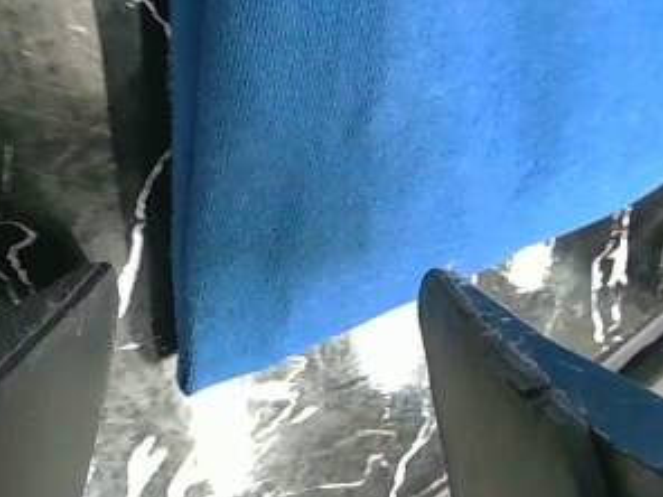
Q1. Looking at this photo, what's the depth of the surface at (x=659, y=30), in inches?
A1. 9.0

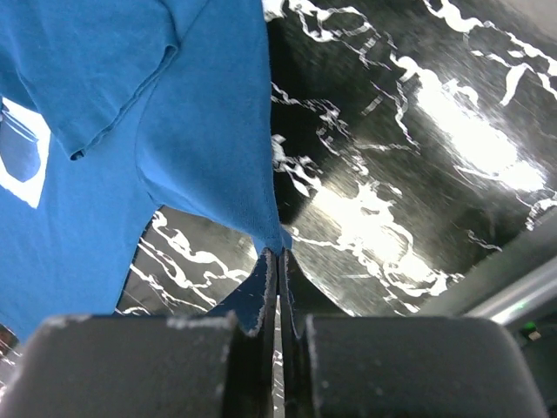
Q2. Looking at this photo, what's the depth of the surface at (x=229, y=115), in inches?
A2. 9.1

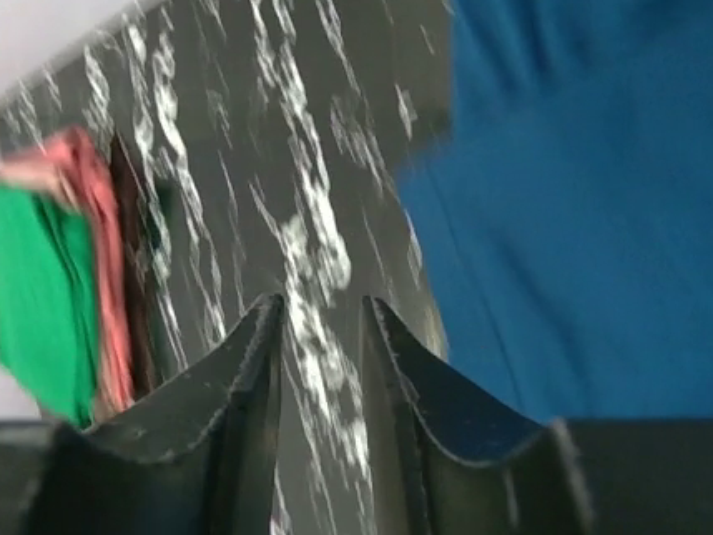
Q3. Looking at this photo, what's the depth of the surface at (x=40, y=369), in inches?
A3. 23.5

